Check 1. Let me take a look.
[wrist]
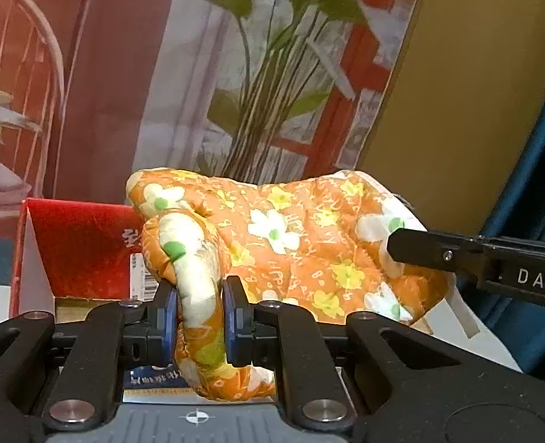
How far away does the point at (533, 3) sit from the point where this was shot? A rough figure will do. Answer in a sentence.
It's about 54 centimeters away.
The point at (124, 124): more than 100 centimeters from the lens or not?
No.
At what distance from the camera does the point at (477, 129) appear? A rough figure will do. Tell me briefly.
Looks like 66 centimeters.
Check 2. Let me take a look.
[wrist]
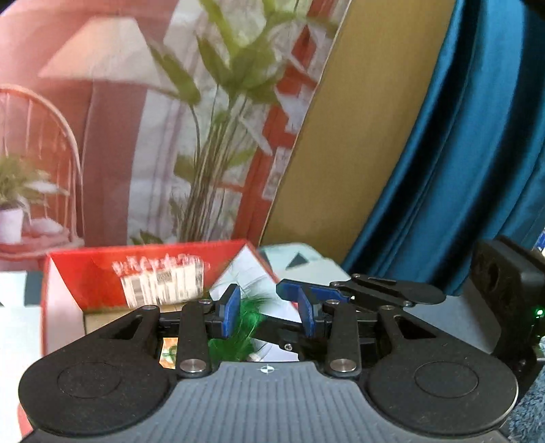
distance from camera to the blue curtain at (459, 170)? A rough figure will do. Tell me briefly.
Around 43 centimeters.
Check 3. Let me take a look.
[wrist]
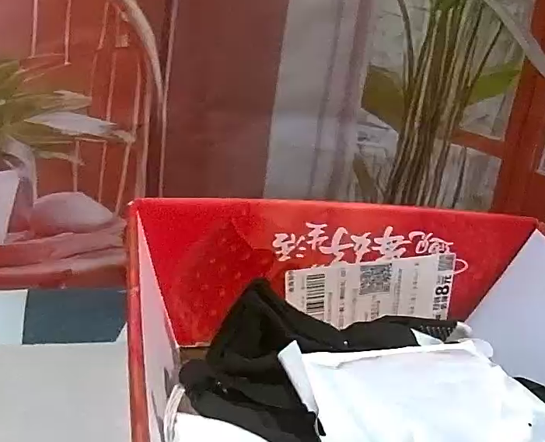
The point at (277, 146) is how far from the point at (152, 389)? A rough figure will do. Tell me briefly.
~41 centimeters
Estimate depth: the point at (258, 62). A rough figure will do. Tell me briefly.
About 54 centimeters.
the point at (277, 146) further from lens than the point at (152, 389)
Yes.
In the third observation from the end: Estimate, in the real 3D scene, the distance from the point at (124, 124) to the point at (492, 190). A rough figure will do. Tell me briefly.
Approximately 62 centimeters.
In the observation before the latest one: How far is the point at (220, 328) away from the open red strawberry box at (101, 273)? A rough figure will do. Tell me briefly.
Roughly 27 centimeters in a straight line.
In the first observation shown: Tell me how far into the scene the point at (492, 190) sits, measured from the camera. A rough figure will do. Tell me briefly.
Around 69 centimeters.
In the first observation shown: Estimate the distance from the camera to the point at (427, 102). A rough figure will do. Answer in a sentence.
That's 66 centimeters.
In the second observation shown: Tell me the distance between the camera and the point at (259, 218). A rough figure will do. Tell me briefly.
Roughly 69 centimeters.
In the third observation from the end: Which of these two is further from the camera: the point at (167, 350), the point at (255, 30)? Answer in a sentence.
It's the point at (255, 30).
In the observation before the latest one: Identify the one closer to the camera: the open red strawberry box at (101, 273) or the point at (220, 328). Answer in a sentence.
The point at (220, 328) is the nearer one.
